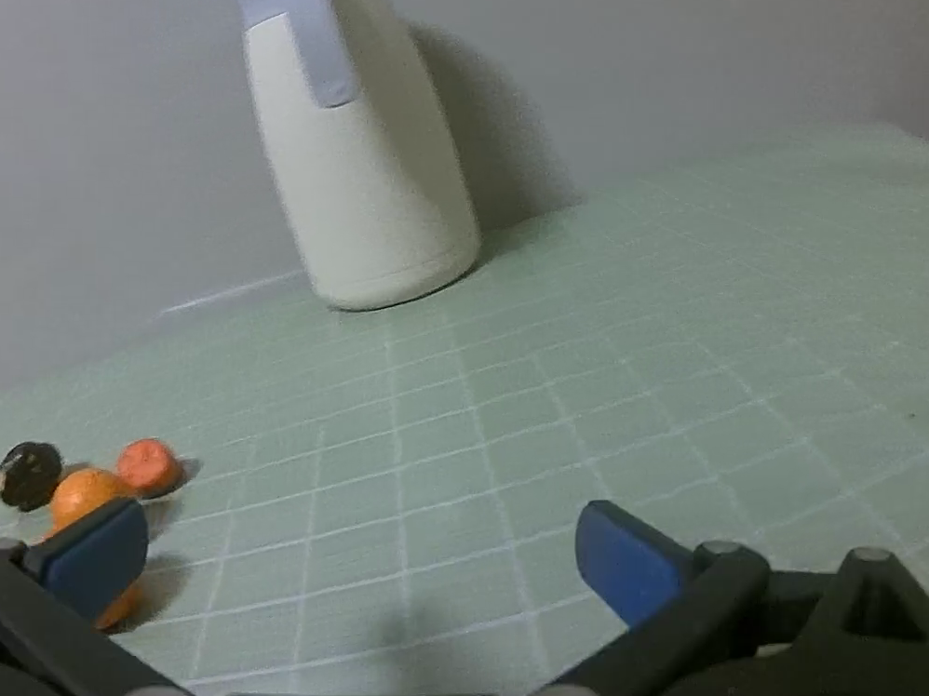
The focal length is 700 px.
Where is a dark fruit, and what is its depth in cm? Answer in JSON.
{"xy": [26, 476], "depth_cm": 34.9}
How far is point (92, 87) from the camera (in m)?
0.553
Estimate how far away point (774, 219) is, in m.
0.401
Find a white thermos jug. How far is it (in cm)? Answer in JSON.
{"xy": [362, 157], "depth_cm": 43.3}
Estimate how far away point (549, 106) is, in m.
0.543
